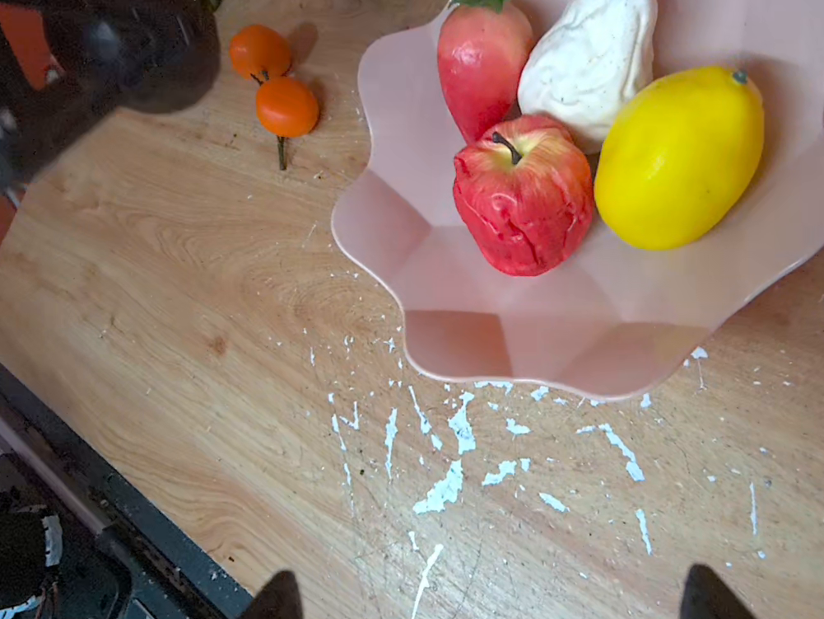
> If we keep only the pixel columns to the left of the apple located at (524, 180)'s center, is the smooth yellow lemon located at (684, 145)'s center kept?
no
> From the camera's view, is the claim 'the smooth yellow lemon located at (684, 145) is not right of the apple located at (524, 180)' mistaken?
yes
